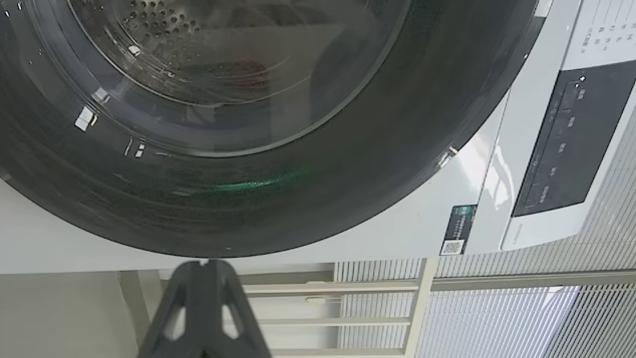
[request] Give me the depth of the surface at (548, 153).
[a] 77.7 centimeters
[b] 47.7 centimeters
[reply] b
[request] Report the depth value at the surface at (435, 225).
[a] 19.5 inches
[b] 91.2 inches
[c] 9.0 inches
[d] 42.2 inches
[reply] a
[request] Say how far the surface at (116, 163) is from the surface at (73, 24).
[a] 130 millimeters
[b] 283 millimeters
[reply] a
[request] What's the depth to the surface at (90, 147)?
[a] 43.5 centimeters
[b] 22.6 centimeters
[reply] a
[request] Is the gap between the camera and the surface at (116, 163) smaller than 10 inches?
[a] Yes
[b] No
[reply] b
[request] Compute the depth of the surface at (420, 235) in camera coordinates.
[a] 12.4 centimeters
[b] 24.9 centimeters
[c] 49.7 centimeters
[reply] c
